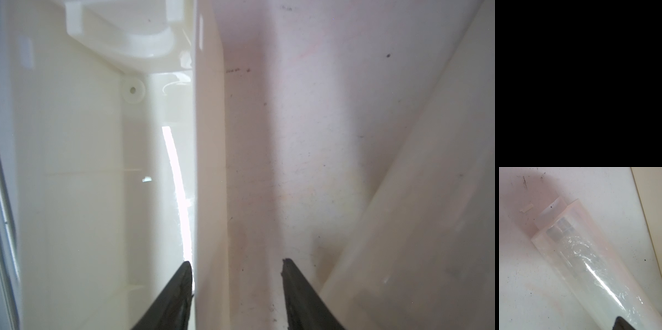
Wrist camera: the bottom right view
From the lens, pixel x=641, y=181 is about 0.282 m away.
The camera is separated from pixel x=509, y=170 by 0.167 m.
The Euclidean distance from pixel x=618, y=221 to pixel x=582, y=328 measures 0.160 m.
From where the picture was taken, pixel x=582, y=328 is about 0.212 m away.
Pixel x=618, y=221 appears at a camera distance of 0.264 m.
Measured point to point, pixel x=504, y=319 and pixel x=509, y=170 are 0.165 m apart.
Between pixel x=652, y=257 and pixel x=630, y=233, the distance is 0.059 m.
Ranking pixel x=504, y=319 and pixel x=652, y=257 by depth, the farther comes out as pixel x=652, y=257.
